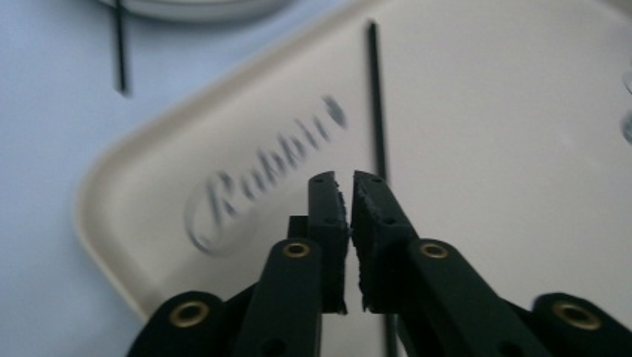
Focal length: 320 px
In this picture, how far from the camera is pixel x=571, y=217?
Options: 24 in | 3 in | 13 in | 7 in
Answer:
7 in
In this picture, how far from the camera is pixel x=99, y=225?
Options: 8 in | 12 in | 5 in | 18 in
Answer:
5 in
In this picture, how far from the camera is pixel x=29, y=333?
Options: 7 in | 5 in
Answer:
5 in
